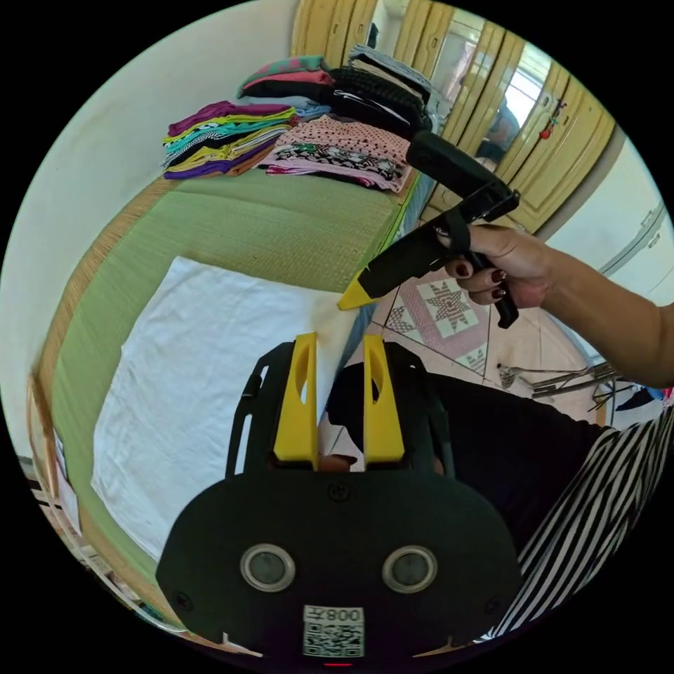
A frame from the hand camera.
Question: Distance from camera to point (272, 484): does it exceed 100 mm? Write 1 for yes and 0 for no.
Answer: 0

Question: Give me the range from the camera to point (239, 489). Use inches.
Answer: 2 in

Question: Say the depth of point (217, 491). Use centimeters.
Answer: 4 cm

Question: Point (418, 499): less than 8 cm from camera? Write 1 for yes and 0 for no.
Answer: 1

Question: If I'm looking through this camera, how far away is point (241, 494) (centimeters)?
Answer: 4 cm

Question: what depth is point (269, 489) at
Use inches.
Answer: 2 in

